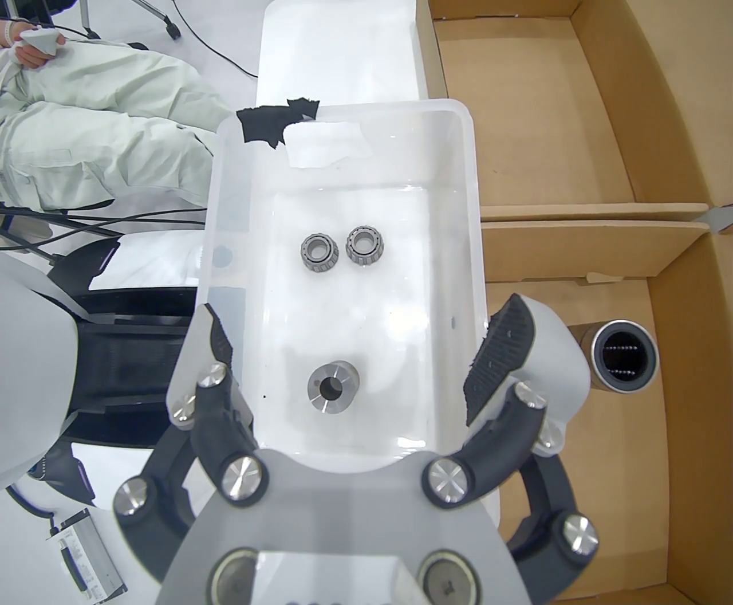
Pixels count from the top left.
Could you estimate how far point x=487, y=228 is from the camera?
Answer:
204mm
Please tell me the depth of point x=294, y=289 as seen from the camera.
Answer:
285mm
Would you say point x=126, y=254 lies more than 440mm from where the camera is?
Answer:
yes
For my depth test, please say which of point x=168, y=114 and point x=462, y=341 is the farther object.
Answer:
point x=168, y=114
